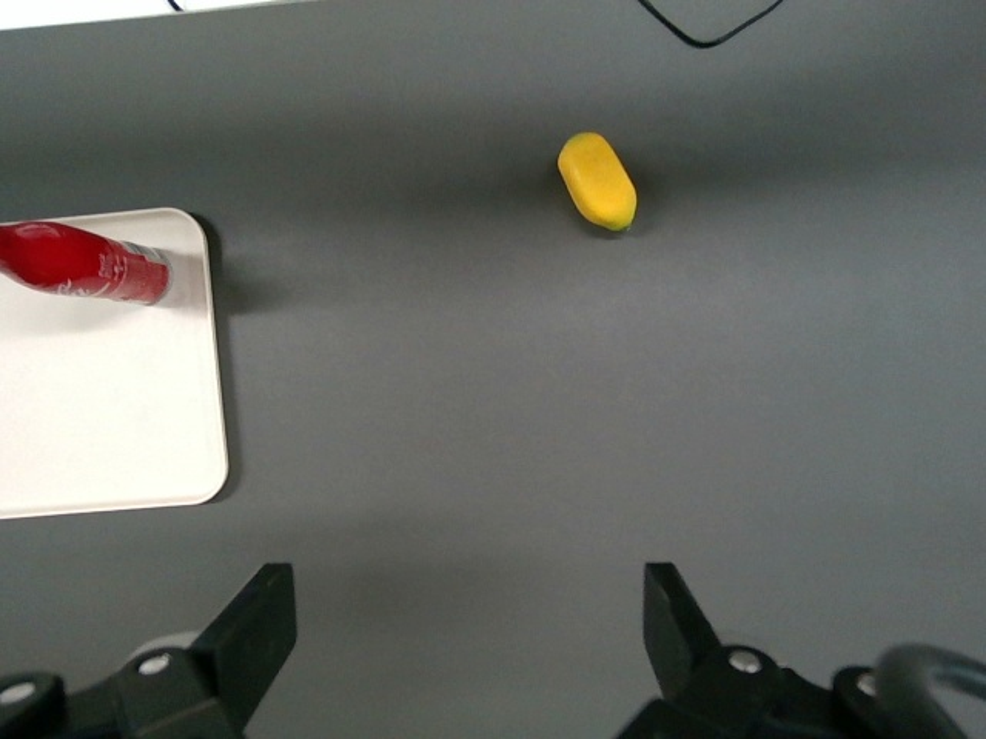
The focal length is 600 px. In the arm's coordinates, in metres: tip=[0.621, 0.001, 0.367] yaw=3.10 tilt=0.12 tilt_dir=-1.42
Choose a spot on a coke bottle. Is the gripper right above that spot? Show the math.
Coke bottle: at (53, 257)
Where the gripper would land: (502, 425)
Offset right in the image ≈ -0.310 m
Offset up in the image ≈ 0.134 m
Image right, in the arm's axes = (cos(yaw), sin(yaw)) = (cos(3.10), sin(3.10)) = (-0.999, 0.042)
Image up, in the arm's axes = (-sin(yaw), cos(yaw)) = (-0.042, -0.999)
Move = offset right · image right + offset up · image up = -0.310 · (-0.999, 0.042) + 0.134 · (-0.042, -0.999) = (0.304, -0.147) m
Goal = tip + move = (0.621, 0.001) + (0.304, -0.147) = (0.925, -0.146) m
Distance to move = √(0.304² + (-0.147)²) = 0.338 m
Lined up (within 0.02 m)? 0.338 ≥ 0.02, so no
